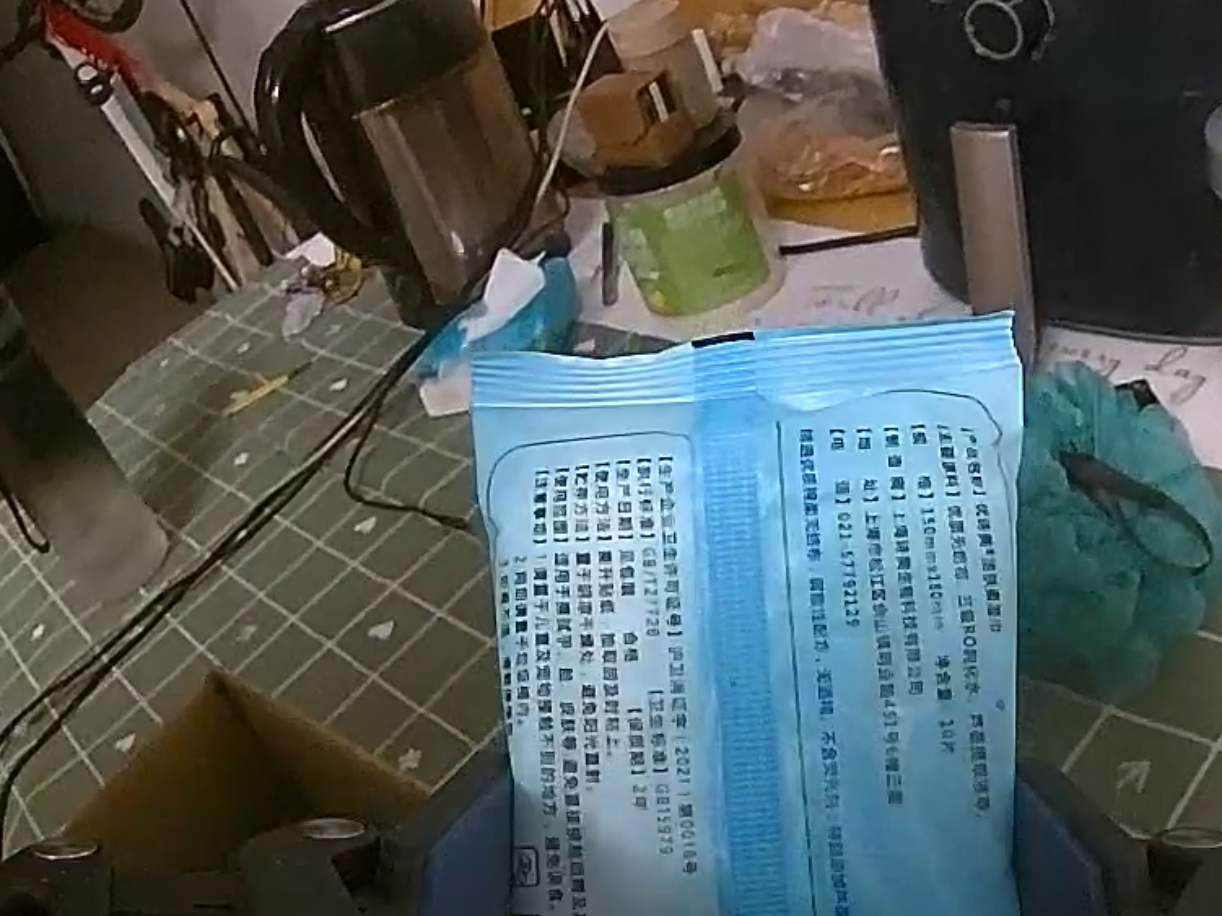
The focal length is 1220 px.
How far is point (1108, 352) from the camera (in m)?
0.606
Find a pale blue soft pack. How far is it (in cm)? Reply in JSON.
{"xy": [759, 544], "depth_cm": 13.7}
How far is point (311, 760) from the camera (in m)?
0.324
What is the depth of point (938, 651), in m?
0.133
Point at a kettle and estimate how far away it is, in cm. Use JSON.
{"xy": [388, 111], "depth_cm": 76.8}
